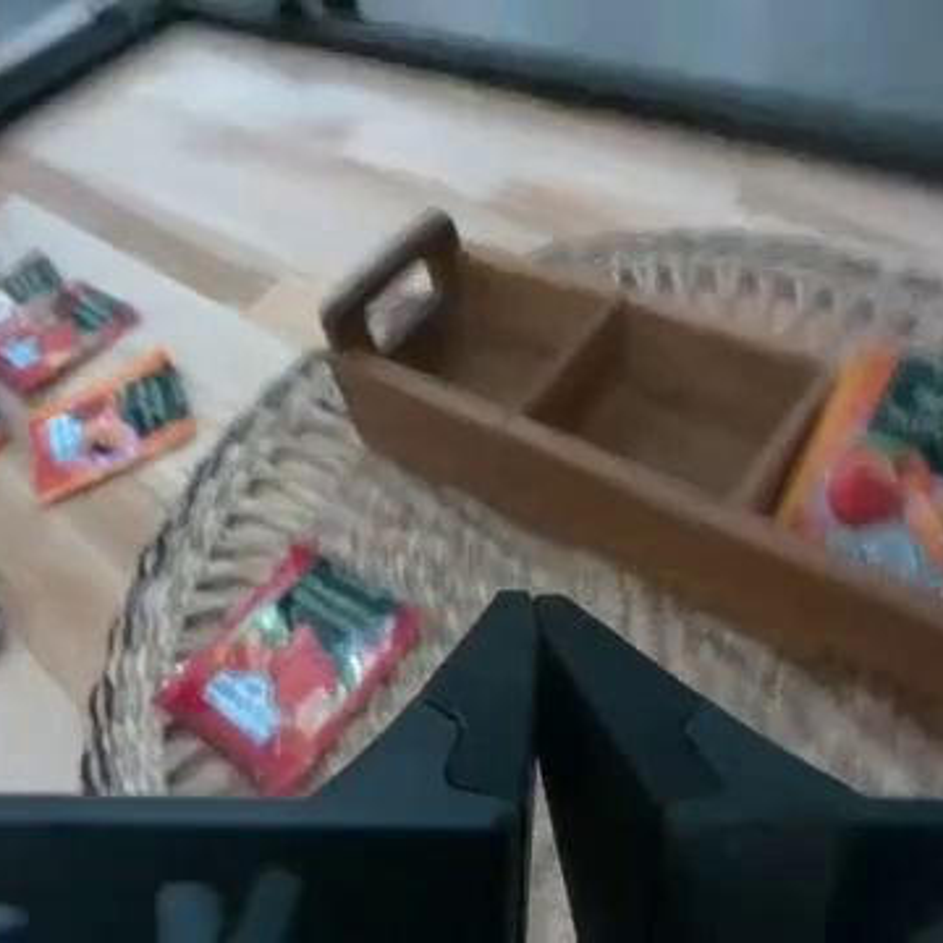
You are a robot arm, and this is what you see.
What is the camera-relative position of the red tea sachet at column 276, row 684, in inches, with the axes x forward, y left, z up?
(11.1, 2.3, -2.7)

